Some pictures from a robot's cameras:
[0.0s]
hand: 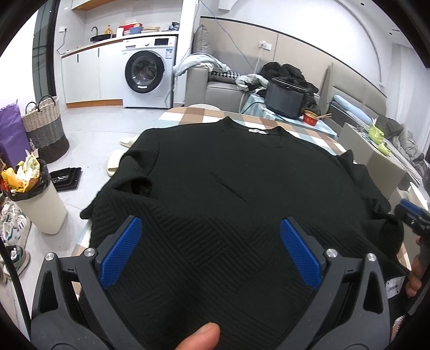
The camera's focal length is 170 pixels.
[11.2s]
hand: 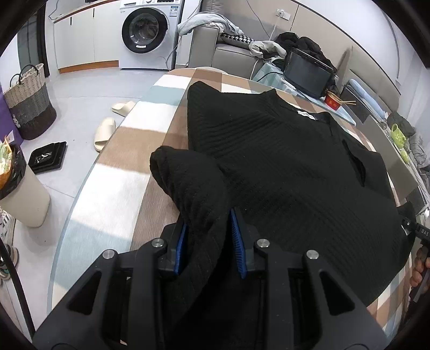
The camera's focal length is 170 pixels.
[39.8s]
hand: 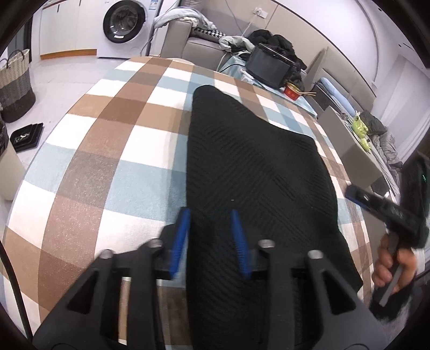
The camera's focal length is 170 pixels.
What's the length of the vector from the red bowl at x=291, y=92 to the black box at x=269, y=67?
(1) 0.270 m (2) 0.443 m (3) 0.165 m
1
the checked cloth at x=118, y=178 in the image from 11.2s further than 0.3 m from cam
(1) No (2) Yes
1
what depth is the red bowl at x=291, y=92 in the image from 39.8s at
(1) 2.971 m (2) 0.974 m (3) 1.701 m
2
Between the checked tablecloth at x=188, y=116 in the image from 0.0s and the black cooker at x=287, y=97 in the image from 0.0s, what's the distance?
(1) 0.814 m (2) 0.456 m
1
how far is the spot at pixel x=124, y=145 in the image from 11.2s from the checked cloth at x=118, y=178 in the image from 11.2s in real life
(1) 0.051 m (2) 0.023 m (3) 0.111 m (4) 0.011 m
1
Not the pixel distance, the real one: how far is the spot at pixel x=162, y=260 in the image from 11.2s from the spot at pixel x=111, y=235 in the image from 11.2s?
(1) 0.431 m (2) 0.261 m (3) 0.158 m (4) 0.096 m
4
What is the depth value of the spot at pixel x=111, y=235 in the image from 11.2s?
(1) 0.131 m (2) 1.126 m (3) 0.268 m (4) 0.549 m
1
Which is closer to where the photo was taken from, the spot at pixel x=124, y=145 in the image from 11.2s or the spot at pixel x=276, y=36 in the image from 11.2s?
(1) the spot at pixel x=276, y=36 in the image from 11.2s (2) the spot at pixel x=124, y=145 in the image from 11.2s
2
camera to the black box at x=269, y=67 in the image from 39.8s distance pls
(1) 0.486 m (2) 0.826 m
2
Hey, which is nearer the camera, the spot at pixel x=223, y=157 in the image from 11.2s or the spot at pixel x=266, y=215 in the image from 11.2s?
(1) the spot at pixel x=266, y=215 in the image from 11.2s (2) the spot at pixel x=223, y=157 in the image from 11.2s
1
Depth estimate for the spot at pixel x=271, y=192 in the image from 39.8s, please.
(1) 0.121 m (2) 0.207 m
2
